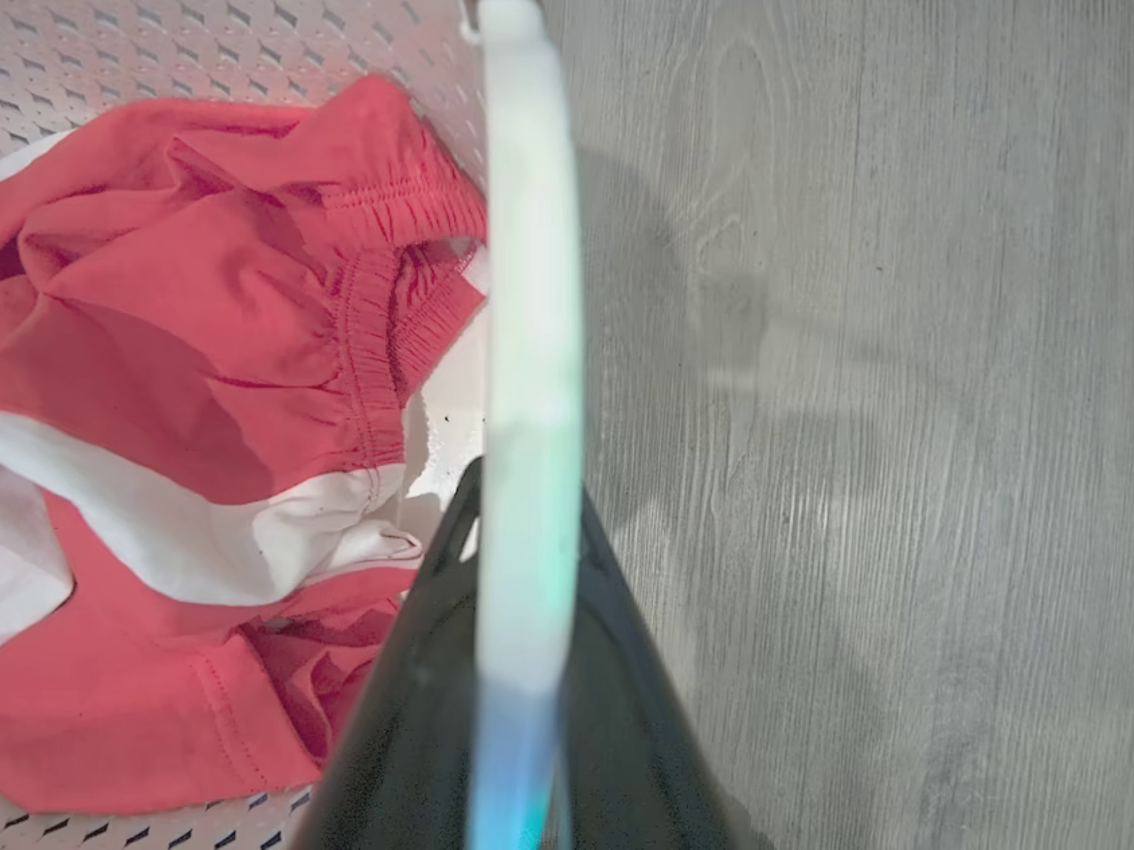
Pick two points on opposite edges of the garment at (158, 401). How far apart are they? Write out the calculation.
Physical size: about 18.1 cm
Endpoints: (127, 107), (200, 798)
Apparent size = sqrt((200 - 127)^2 + (798 - 107)^2) = 695 px
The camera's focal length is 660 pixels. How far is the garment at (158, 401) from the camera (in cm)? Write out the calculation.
Depth = focal length * physical size / apparent size = 660 * 18.1 / 695 = 17.2 cm
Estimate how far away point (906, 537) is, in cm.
37.1
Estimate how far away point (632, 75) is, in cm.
41.4
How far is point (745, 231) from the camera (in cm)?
39.7
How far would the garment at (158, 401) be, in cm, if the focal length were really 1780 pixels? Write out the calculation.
Depth = focal length * physical size / apparent size = 1780 * 18.1 / 695 = 46.4 cm
